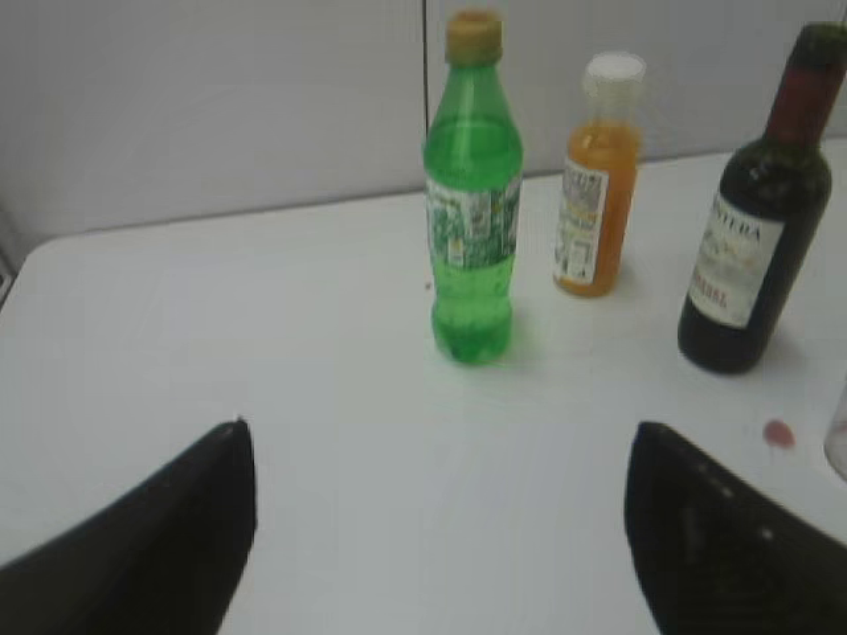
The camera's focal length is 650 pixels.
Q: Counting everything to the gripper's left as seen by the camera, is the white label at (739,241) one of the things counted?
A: No
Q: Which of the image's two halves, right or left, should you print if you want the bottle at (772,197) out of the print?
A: Left
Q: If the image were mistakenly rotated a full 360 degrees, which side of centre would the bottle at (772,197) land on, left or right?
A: Right
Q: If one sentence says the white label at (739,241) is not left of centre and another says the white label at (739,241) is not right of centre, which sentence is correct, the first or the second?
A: The first
